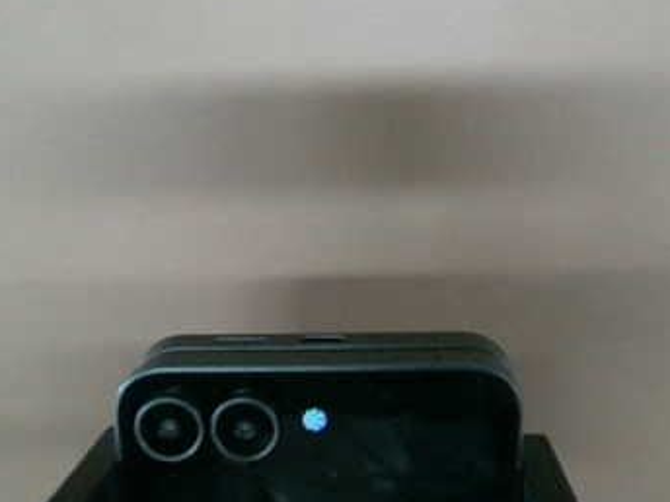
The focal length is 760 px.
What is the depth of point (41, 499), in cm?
23.1
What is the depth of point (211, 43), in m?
0.200
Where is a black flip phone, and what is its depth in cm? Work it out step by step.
Position in the image: (322, 481)
Edge pixels: (123, 482), (519, 482)
Apparent span = 519 - 123 = 396 px
Real span ≈ 6.9 cm
Distance from the camera = focal length * real span / apparent span = 760 * 6.9 / 396 = 13.2 cm
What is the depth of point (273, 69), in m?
0.200
